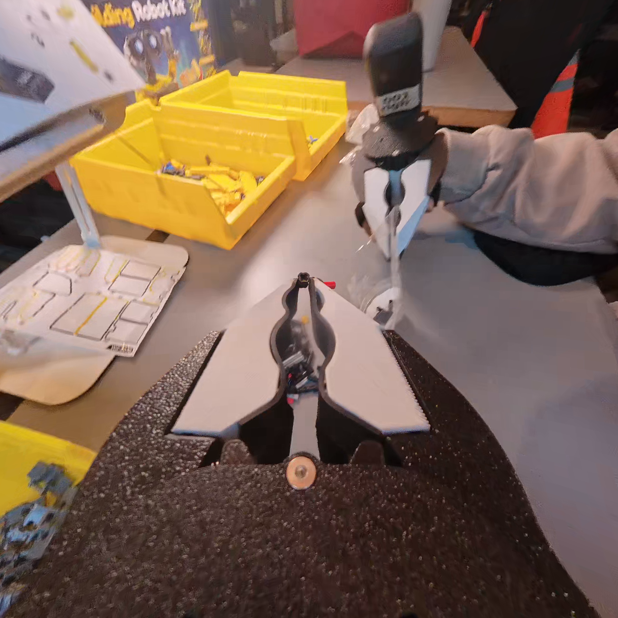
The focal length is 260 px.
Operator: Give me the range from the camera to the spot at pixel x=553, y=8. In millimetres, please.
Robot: 762 mm.
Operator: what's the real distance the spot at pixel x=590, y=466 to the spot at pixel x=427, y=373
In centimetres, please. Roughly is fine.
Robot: 25 cm.
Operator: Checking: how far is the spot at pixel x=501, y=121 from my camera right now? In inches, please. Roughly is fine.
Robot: 21 in.
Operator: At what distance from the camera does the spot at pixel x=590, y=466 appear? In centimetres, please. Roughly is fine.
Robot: 21 cm.
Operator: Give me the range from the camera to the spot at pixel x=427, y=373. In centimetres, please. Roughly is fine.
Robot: 8 cm.
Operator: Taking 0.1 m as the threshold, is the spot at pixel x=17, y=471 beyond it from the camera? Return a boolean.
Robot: True
